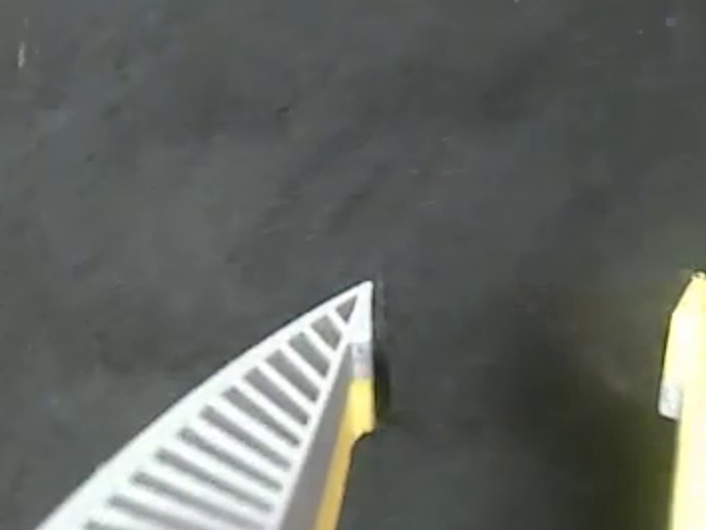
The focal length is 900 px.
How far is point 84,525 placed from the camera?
89 mm

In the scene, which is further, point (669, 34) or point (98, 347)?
point (98, 347)

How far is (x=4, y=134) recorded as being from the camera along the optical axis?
16.6 centimetres

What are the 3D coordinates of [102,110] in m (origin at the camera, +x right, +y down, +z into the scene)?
(-0.044, -0.027, 0.163)

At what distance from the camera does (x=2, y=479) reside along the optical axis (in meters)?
0.171

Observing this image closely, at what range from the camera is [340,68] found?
155mm

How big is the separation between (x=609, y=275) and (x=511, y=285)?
1.6 cm

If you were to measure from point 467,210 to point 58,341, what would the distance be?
76 millimetres

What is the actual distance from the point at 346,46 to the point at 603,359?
2.72 inches

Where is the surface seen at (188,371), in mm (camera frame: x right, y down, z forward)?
(-28, 18, 164)

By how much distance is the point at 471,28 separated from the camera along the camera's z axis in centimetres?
15.1

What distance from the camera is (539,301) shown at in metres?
0.153

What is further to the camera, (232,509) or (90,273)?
(90,273)

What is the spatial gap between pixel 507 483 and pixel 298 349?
59 mm

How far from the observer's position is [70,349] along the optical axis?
0.549 ft

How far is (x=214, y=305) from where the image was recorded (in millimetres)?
162

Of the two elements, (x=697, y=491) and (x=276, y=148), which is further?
(x=276, y=148)

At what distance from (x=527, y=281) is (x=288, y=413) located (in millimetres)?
63

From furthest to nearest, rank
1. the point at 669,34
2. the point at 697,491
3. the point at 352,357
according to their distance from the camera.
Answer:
the point at 669,34 > the point at 352,357 > the point at 697,491

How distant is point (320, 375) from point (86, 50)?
85 mm

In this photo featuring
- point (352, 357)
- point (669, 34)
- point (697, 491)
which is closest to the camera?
point (697, 491)

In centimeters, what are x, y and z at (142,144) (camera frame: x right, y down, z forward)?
(-3.7, -2.1, 16.2)

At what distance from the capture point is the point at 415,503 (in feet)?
0.524
